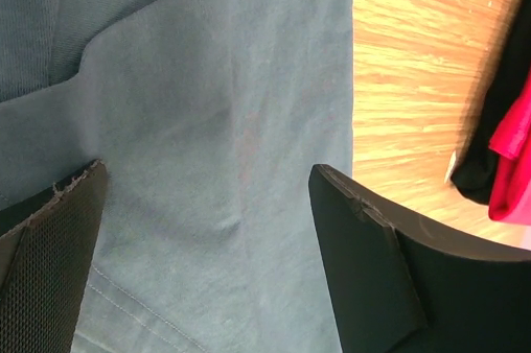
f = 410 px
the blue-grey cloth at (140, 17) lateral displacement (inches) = left by 0.9
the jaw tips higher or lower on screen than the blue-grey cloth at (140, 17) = lower
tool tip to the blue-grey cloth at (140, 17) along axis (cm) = 3.6
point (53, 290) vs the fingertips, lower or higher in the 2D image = lower
